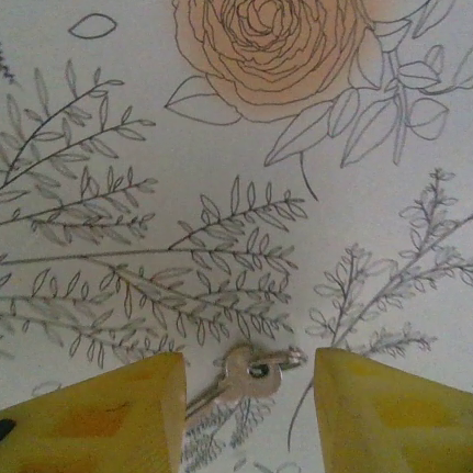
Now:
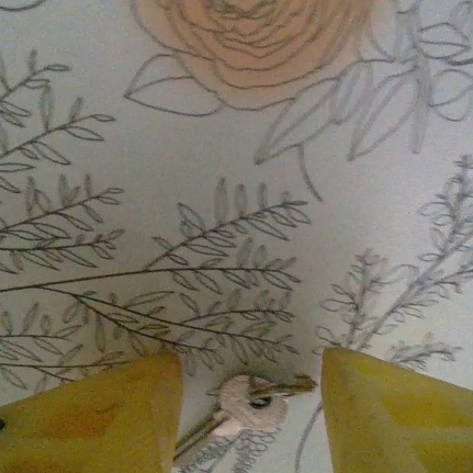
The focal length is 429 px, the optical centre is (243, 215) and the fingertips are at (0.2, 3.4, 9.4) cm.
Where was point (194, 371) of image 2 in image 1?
[204, 341]
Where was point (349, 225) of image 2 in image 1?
[340, 221]
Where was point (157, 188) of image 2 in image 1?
[184, 181]
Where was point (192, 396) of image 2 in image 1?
[201, 364]
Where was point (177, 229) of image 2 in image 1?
[198, 216]
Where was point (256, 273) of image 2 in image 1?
[260, 258]
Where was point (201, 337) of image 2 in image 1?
[212, 311]
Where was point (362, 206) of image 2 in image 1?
[351, 207]
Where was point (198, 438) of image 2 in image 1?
[203, 403]
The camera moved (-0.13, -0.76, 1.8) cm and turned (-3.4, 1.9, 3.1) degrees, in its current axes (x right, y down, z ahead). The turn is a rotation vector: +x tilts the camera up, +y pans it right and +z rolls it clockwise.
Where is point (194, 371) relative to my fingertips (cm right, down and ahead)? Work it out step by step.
Match in image 1: (204, 341)
Lens distortion: small
With the camera's turn undone = (204, 341) rotated by (3.4, -1.9, -3.1) degrees = (196, 316)
Disparity in y = 316 - 371 = -55 px
Pixels from centre = 316 - 215 = 101 px
Depth = (focal length * move down - pixels from centre * move ahead) / disparity = (429 * (-0.76) - 101 * 1.8) / (-55) = (-326.04 - 181.8) / (-55) = -507.84 / (-55) = 9.2 cm
Right of the camera = (x - centre x) * depth / focal length = (194 - 243) * 9.2 / 429 = -1.1 cm
Down from the camera = (y - centre y) * depth / focal length = (371 - 215) * 9.2 / 429 = 3.3 cm
From the fingertips = (right, down, depth) - fingertips = (-1.1, 3.3, 9.2) - (0.2, 3.4, 9.4) = (-1.3, -0.1, -0.2) cm
Between the fingers? yes
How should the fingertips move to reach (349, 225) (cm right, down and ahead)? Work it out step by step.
Match in image 1: (340, 221)
Lens distortion: small
With the camera's turn undone = (340, 221) rotated by (3.4, -1.9, -3.1) degrees = (325, 191)
Disparity in y = 191 - 225 = -34 px
Pixels from centre = 191 - 215 = -24 px
Depth = (focal length * move down - pixels from centre * move ahead) / disparity = (429 * (-0.76) - (-24) * 1.8) / (-34) = (-326.04 - (-43.2)) / (-34) = -282.84 / (-34) = 8.3 cm
Right of the camera = (x - centre x) * depth / focal length = (349 - 243) * 8.3 / 429 = 2.1 cm
Down from the camera = (y - centre y) * depth / focal length = (225 - 215) * 8.3 / 429 = 0.2 cm
From the fingertips = (right, down, depth) - fingertips = (2.1, 0.2, 8.3) - (0.2, 3.4, 9.4) = (1.9, -3.2, -1.1) cm
Between the fingers? no
